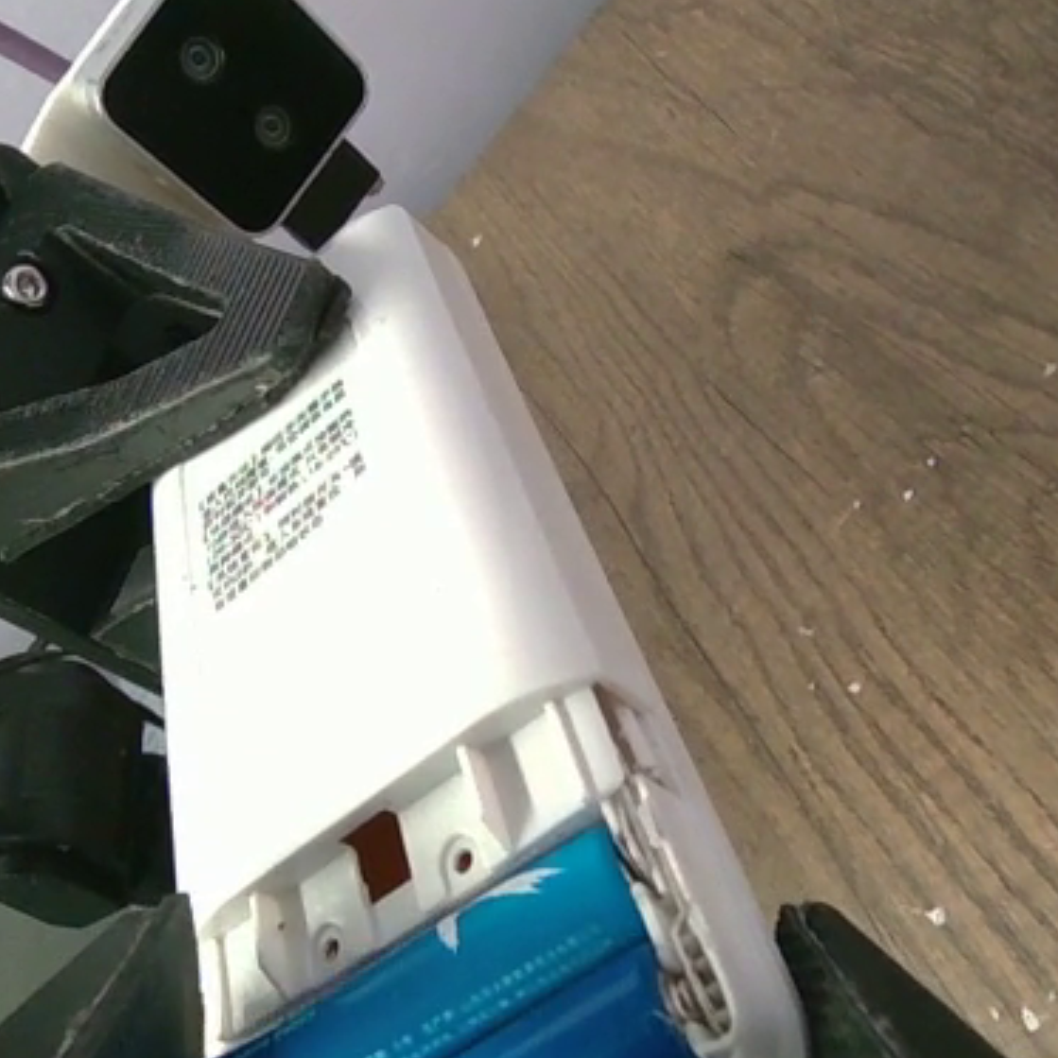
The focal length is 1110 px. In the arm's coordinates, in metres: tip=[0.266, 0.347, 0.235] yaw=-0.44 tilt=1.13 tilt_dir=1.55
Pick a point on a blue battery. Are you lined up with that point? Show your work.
Blue battery: pixel (537, 928)
Going straight down, the gripper lands at: (529, 972)
Error right in the picture ~ 0.009 m
Error up in the picture ~ 0.001 m
Picture right, in the arm's axes = (cos(yaw), sin(yaw)) = (cos(-0.44), sin(-0.44)) = (0.905, -0.426)
Picture up, in the arm's axes = (-sin(yaw), cos(yaw)) = (0.426, 0.905)
Move = error right * picture right + error up * picture up = 0.009 * (0.905, -0.426) + 0.001 * (0.426, 0.905) = (0.009, -0.003) m
New position = tip + move = (0.266, 0.347) + (0.009, -0.003) = (0.275, 0.344) m
Distance to move = sqrt(0.009**2 + (-0.003)**2) = 0.009 m
Lined up (within 0.02 m)? 0.009 < 0.02, so yes
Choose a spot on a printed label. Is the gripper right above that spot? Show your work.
Printed label: pixel (279, 494)
Going straight down, the gripper lands at: (529, 972)
Error right in the picture ~ -0.029 m
Error up in the picture ~ 0.056 m
Picture right, in the arm's axes = (cos(yaw), sin(yaw)) = (cos(-0.44), sin(-0.44)) = (0.905, -0.426)
Picture up, in the arm's axes = (-sin(yaw), cos(yaw)) = (0.426, 0.905)
Move = error right * picture right + error up * picture up = -0.029 * (0.905, -0.426) + 0.056 * (0.426, 0.905) = (-0.002, 0.063) m
New position = tip + move = (0.266, 0.347) + (-0.002, 0.063) = (0.264, 0.410) m
Distance to move = sqrt((-0.002)**2 + 0.063**2) = 0.063 m
Lined up (within 0.02 m)? 0.063 >= 0.02, so no
